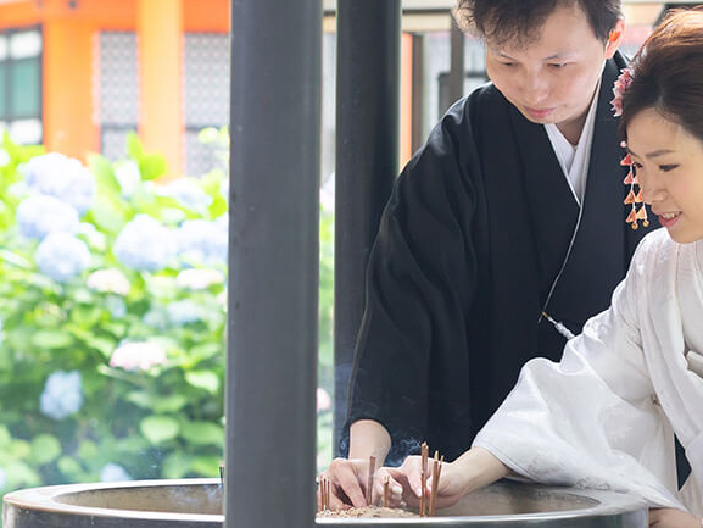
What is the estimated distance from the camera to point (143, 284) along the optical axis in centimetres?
593

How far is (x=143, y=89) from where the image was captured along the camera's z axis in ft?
34.0

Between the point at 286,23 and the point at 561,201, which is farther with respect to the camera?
the point at 561,201

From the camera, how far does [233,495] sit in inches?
59.2

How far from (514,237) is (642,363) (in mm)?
315

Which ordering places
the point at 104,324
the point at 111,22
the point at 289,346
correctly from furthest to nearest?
1. the point at 111,22
2. the point at 104,324
3. the point at 289,346

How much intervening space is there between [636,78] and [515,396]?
472 mm

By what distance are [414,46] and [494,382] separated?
2.05 metres

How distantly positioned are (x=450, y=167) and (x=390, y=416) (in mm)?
405

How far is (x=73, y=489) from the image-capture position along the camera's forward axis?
2178 mm

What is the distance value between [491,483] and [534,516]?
1.78ft

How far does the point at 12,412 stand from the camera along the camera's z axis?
592 centimetres

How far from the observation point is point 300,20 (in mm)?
1539

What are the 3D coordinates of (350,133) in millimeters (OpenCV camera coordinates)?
(-2, -222, 2885)

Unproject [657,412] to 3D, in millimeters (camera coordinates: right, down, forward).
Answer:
(452, 220, 2511)

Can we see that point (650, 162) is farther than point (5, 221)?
No

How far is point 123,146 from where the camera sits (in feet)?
36.0

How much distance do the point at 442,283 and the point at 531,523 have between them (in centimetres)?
85

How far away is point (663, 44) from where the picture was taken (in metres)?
2.33

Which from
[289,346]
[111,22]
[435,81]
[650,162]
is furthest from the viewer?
[111,22]

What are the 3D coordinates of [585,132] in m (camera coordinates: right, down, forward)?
(0.37, -0.21, 2.70)

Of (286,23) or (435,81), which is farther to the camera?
(435,81)

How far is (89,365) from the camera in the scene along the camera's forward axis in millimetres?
5828
